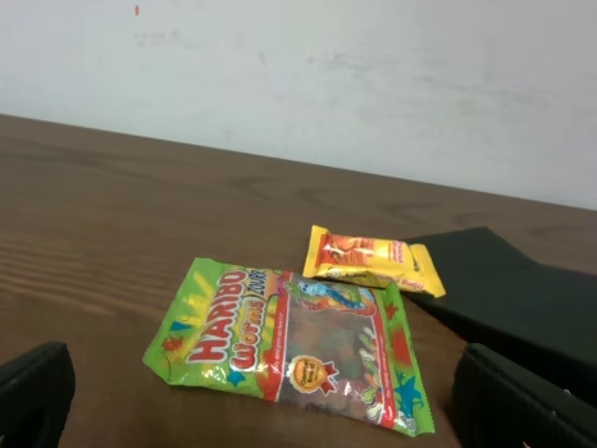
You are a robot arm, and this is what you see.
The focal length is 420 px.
Give the horizontal offset in the image from the fingertips to the small orange-yellow packet at pixel (373, 263).
[a] 102 mm to the right
[b] 102 mm to the left
[a]
How deep is the small orange-yellow packet at pixel (373, 263) relative to the fingertips, in the gripper's pointing direction?
[a] 176 mm
[b] 123 mm
[c] 87 mm
[d] 250 mm
[d]
